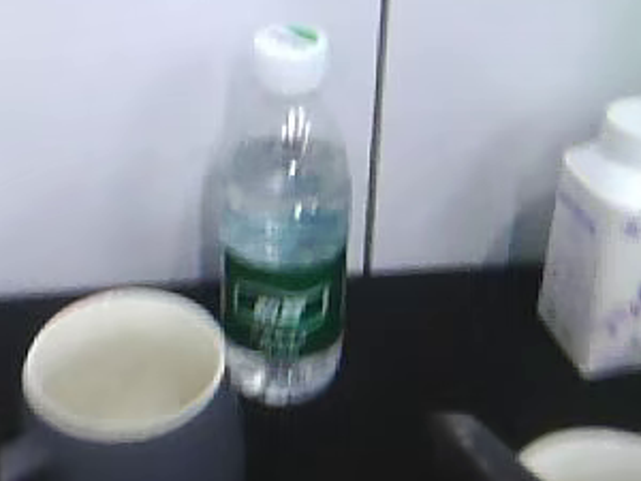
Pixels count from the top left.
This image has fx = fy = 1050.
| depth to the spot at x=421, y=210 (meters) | 0.581 |
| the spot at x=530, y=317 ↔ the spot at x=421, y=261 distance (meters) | 0.066 |
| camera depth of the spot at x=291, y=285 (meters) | 0.471 |
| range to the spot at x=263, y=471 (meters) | 0.467 |
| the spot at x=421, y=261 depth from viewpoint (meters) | 0.598 |
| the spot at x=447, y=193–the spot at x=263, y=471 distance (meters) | 0.193 |
